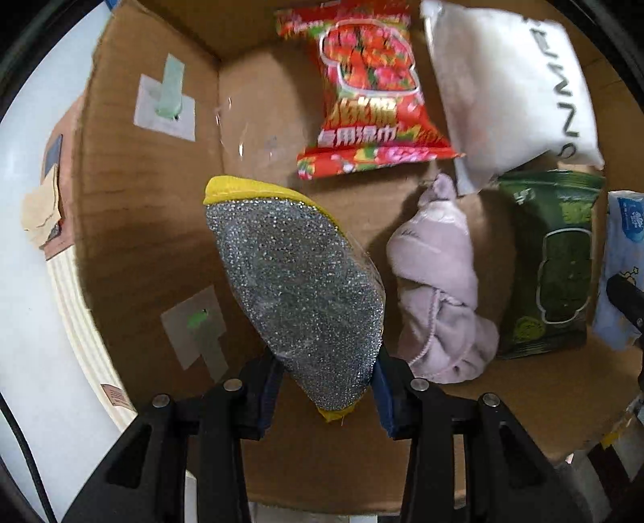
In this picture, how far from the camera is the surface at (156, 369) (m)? approximately 0.078 metres
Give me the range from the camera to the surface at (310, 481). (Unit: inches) approximately 3.1 inches
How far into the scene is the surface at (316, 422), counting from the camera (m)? approximately 0.116 metres
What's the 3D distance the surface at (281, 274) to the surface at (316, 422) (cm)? approximately 9.0 centimetres
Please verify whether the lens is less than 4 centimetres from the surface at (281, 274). no
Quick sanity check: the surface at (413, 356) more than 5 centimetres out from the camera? yes
